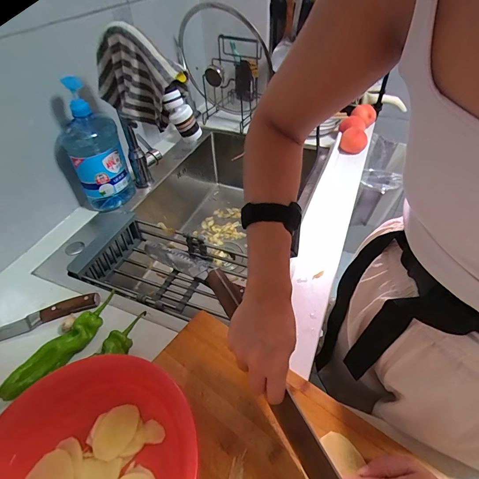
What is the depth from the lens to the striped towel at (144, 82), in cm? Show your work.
Opposite edges: (99, 41), (182, 72)
Actual size across the view: about 15.6 cm
Size in the image = sqrt((182 - 99)^2 + (72 - 41)^2) = 89 px
Focal length: about 310 px
Distance = focal length * actual size / size in the image = 310 * 15.6 / 89 = 54.3 cm
